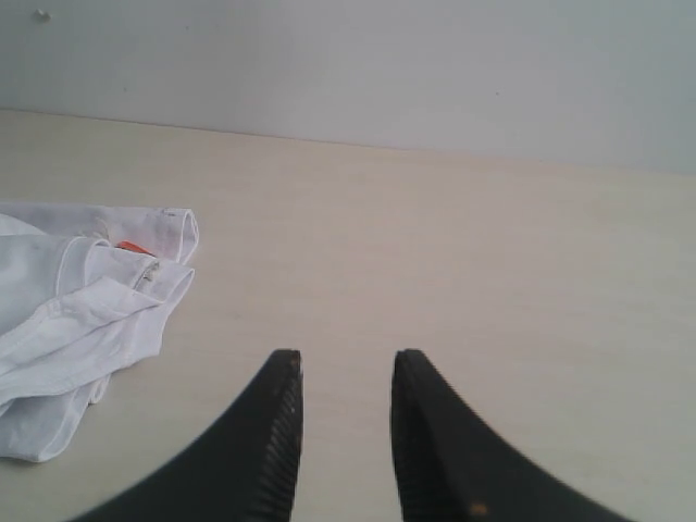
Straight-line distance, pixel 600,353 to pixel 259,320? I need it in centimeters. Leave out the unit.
25.0
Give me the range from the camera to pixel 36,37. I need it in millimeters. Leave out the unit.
669
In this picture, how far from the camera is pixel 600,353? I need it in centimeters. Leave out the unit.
39.2
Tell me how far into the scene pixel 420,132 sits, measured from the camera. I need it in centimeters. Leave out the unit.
66.3
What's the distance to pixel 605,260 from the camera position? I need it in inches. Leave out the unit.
19.4
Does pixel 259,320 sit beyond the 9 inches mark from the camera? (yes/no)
yes
